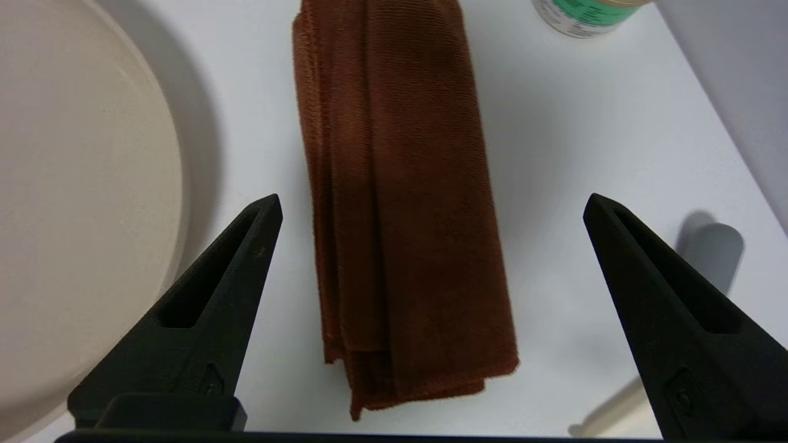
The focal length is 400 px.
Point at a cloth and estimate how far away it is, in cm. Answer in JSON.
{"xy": [400, 203], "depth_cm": 17.1}
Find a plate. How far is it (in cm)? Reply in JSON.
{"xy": [74, 203], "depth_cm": 18.4}
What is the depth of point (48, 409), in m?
0.168
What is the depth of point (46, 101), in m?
0.186
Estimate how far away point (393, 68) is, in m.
0.177
